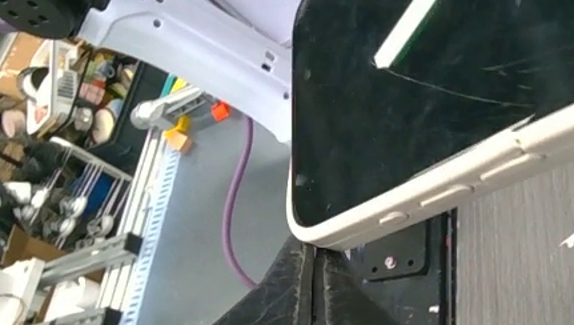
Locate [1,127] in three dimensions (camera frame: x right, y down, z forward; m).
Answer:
(-1.539, -0.188, 3.225)

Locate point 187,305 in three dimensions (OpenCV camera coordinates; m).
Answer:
(-0.126, 0.184, 0.740)

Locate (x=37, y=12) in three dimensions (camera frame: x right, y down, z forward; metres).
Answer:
(-0.160, -0.096, 0.385)

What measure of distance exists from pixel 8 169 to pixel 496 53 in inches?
124.92

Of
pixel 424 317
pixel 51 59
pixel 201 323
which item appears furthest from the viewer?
pixel 51 59

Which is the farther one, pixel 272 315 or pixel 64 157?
pixel 64 157

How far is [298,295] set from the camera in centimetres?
9.8

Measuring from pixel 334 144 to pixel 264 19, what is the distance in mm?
757

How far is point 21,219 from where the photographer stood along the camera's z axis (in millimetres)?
2539

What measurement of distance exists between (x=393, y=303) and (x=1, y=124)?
3192 millimetres

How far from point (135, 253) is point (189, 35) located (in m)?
0.525

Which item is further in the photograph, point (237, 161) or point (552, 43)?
point (237, 161)

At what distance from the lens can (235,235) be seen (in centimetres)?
74.5

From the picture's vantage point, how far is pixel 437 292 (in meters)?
0.498

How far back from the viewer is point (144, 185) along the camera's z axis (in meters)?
0.974

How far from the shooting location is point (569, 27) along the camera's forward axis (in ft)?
0.260

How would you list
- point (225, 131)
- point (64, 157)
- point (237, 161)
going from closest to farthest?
point (237, 161)
point (225, 131)
point (64, 157)

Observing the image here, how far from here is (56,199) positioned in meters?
2.637

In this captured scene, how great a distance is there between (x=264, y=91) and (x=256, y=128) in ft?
1.210

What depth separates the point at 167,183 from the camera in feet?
3.032

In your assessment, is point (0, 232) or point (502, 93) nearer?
point (502, 93)

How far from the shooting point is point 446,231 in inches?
20.72
